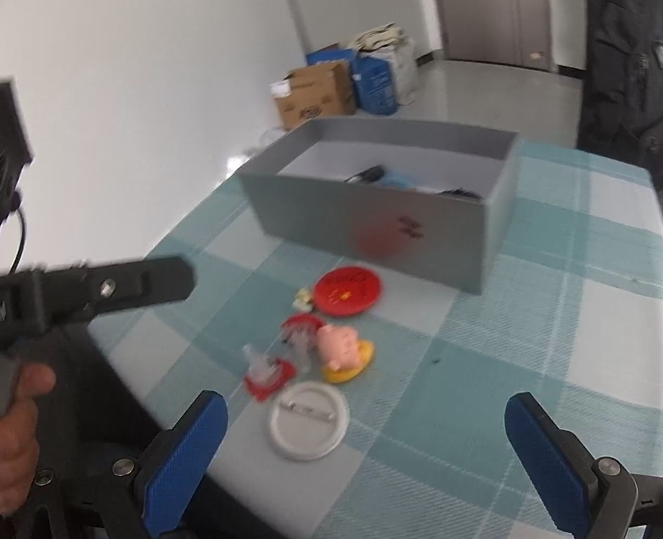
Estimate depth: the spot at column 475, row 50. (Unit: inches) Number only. 75
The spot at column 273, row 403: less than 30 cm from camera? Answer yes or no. Yes.
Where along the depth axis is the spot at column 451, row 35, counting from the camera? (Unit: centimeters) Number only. 193
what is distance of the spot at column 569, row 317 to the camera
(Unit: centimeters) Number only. 15
